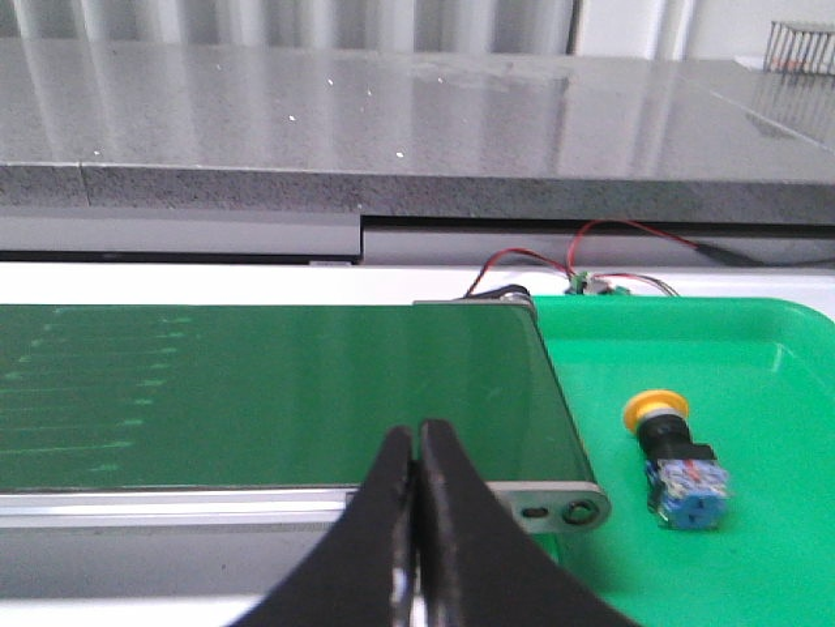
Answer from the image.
side shift to align with the green tray at (x=752, y=359): 24.3 cm to the right
the green tray at (x=752, y=359) along-axis offset from fingertips: 33.3 cm
